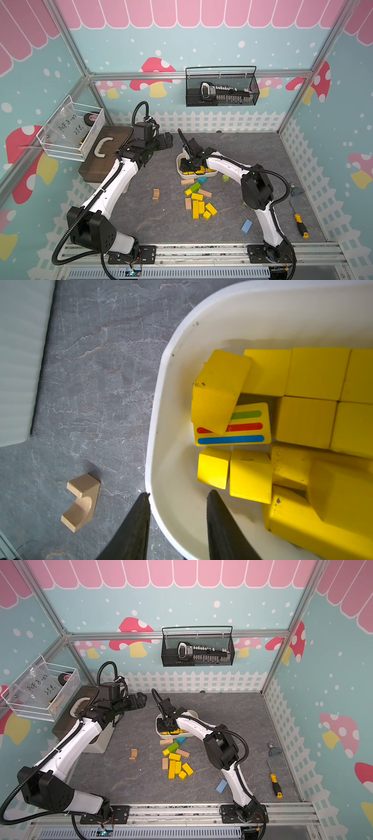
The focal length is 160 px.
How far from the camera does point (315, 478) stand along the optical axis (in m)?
0.113

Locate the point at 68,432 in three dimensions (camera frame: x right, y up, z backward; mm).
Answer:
(-189, -18, -239)

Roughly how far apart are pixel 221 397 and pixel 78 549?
1.055 ft

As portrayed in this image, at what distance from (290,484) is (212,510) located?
8.1 cm

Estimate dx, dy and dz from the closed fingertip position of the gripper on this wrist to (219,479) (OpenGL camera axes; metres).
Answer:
(0.033, 0.002, -0.039)

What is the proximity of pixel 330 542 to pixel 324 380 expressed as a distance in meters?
0.099

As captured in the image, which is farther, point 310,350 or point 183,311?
point 183,311

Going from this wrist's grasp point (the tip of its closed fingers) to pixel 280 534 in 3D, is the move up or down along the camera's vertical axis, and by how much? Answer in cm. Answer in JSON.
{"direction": "down", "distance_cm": 2.9}

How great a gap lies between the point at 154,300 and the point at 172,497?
0.195m

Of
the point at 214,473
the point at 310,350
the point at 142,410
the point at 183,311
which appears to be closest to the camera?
the point at 310,350

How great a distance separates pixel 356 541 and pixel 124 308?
28.7 centimetres

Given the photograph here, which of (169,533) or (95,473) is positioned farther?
(95,473)

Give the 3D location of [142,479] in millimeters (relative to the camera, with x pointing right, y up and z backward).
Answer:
(-56, -69, -197)

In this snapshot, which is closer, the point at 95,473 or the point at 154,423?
the point at 154,423

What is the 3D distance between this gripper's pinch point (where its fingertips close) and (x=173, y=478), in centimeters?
3.6

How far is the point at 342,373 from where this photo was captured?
10.4 cm

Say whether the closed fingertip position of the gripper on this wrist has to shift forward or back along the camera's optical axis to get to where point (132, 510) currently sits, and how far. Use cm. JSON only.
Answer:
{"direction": "back", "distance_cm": 1.8}

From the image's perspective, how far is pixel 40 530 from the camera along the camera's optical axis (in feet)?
0.922

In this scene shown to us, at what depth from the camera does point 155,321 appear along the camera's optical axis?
0.178 m

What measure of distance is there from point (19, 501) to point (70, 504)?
0.165 m

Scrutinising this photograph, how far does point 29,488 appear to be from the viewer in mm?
288

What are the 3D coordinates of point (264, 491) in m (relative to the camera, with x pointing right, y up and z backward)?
(0.057, -0.048, -0.121)

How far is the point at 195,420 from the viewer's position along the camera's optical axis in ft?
0.420

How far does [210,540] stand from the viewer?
0.288 ft

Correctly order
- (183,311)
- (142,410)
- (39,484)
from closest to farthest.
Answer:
(183,311) < (142,410) < (39,484)

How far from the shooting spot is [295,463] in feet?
0.407
